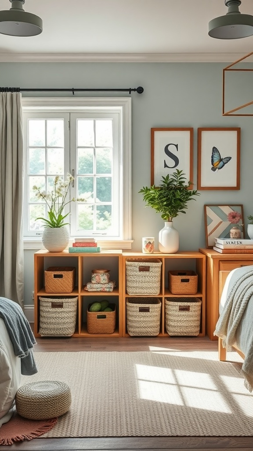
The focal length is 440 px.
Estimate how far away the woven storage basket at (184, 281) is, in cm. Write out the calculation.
Edges: (168, 282), (198, 282)
Real span ≈ 27.6 cm
Span in the image = 198 - 168 = 30 px
Distance from the camera = focal length · real span / span in the image = 440 · 27.6 / 30 = 404.8 cm
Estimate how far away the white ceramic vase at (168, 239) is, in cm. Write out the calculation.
Edges: (168, 221), (168, 253)
Real span ≈ 30.2 cm
Span in the image = 253 - 221 = 32 px
Distance from the camera = focal length · real span / span in the image = 440 · 30.2 / 32 = 415.2 cm
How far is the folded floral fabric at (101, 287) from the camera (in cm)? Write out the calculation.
Edges: (85, 286), (115, 286)
Real span ≈ 28.4 cm
Span in the image = 115 - 85 = 30 px
Distance from the camera = focal length · real span / span in the image = 440 · 28.4 / 30 = 416.5 cm
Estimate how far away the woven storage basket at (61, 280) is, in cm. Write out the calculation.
Edges: (44, 280), (75, 280)
Real span ≈ 28.3 cm
Span in the image = 75 - 44 = 31 px
Distance from the camera = focal length · real span / span in the image = 440 · 28.3 / 31 = 401.7 cm
